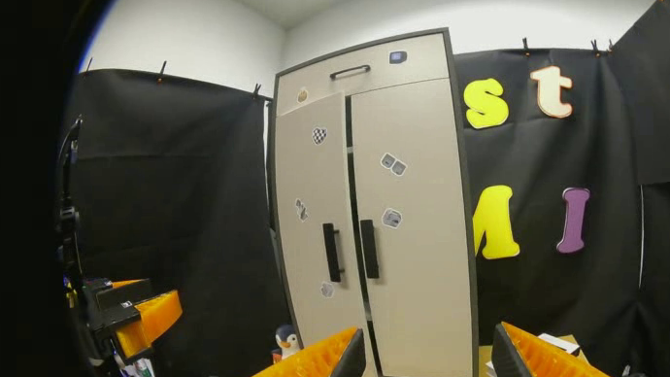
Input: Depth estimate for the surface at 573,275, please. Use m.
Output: Around 0.850 m
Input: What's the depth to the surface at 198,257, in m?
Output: Around 1.046 m
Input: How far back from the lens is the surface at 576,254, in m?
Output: Around 0.856 m
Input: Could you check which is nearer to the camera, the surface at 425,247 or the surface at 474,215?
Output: The surface at 425,247
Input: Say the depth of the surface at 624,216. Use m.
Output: Around 0.759 m
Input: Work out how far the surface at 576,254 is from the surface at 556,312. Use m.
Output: Around 0.308 m
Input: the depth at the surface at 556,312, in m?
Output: Around 0.861 m
